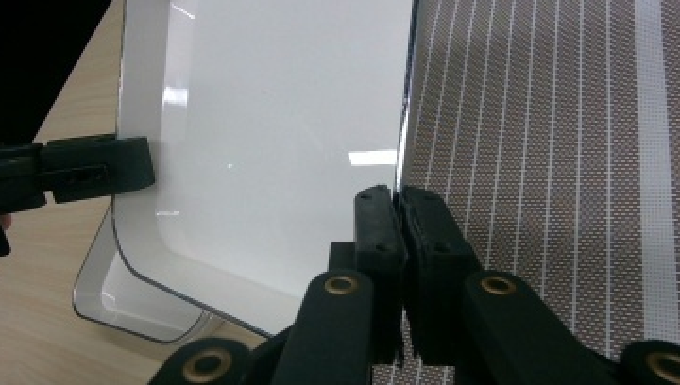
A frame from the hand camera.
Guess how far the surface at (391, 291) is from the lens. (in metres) ~0.074m
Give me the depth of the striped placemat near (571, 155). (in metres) ~0.197m
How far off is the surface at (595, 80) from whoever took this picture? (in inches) ~8.1in
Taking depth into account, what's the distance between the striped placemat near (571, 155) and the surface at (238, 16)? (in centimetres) ~17.0cm
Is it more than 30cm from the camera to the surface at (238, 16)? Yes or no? No
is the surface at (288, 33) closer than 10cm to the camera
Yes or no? No
